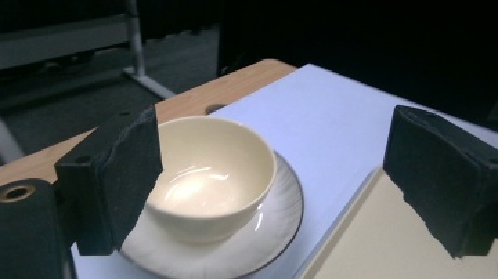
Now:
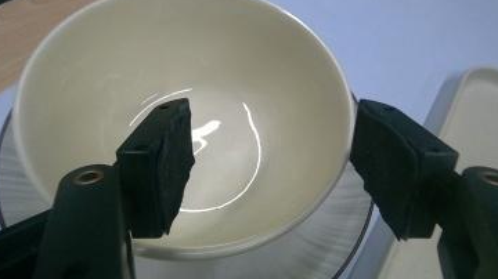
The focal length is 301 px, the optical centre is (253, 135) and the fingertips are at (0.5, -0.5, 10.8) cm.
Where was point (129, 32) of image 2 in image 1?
[170, 141]
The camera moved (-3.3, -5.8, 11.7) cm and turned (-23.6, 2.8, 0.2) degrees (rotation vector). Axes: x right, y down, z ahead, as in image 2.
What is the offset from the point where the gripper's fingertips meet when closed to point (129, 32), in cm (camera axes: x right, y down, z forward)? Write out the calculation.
Same point in image 1: (170, 141)
Lens distortion: small
With the camera's turn undone = (170, 141) rotated by (23.6, -2.8, -0.2) degrees = (146, 10)
Disparity in y = 10 - 32 = -22 px
Pixels from centre = 10 - 135 = -125 px
Depth = (focal length * move down - pixels from centre * move ahead) / disparity = (301 * (-5.8) - (-125) * 11.7) / (-22) = (-1745.8 - (-1462.5)) / (-22) = -283.3 / (-22) = 12.9 cm
Right of the camera = (x - centre x) * depth / focal length = (129 - 253) * 12.9 / 301 = -5.3 cm
Down from the camera = (y - centre y) * depth / focal length = (32 - 135) * 12.9 / 301 = -4.4 cm
From the fingertips = (right, down, depth) - fingertips = (-5.3, -4.4, 12.9) - (0.5, -0.5, 10.8) = (-5.8, -3.9, 2.1) cm
Is that point where the fingertips would close? no
